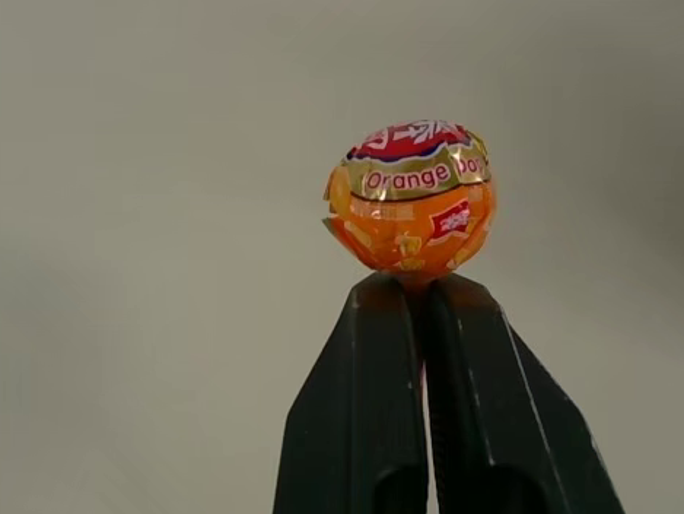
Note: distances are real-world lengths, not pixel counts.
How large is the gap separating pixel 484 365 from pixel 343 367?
0.02m

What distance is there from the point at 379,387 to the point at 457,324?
0.051ft

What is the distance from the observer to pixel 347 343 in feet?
0.23

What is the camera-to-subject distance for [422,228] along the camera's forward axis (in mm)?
85

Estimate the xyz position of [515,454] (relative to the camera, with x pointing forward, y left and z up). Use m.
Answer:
(0.059, -0.018, -0.021)

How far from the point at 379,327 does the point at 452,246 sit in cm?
2.1

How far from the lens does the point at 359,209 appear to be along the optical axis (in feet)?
0.29

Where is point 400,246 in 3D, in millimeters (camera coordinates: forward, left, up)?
(86, -9, 2)

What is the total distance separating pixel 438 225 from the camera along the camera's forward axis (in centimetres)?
8.5

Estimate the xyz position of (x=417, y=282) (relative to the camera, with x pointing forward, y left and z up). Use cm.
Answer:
(8.9, -1.2, -0.4)

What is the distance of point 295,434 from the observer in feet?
0.21

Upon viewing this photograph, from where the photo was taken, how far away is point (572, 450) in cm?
6.0

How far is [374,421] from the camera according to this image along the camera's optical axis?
0.202 ft

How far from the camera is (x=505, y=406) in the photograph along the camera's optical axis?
6.4 cm

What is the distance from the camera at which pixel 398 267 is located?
88mm
